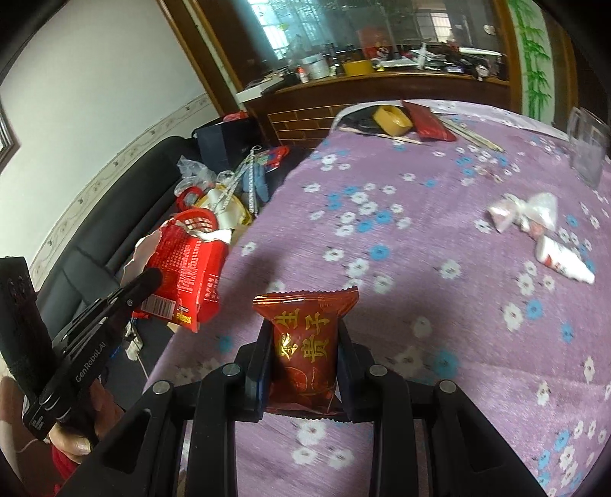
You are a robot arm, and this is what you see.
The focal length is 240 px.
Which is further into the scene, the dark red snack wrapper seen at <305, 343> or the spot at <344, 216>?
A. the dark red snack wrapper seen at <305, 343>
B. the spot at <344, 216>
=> B. the spot at <344, 216>
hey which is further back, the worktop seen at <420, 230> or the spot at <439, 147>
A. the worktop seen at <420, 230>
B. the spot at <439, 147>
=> B. the spot at <439, 147>
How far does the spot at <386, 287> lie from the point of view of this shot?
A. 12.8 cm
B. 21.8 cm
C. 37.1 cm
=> B. 21.8 cm
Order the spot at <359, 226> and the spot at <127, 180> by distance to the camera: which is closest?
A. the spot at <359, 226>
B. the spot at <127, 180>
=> A. the spot at <359, 226>
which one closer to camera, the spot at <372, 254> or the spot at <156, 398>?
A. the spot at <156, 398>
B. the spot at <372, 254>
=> A. the spot at <156, 398>
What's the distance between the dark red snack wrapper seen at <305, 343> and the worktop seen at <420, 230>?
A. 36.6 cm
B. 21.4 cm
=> B. 21.4 cm
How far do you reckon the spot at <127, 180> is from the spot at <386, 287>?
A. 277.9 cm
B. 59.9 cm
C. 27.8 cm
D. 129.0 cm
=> D. 129.0 cm
